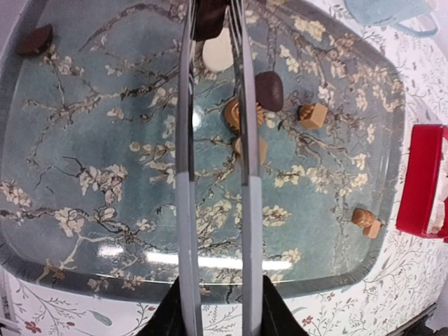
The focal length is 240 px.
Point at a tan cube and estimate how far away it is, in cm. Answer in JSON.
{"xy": [313, 113], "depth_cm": 19.4}
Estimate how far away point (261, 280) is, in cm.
6.2
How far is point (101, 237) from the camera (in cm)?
16.6
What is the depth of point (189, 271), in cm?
6.1
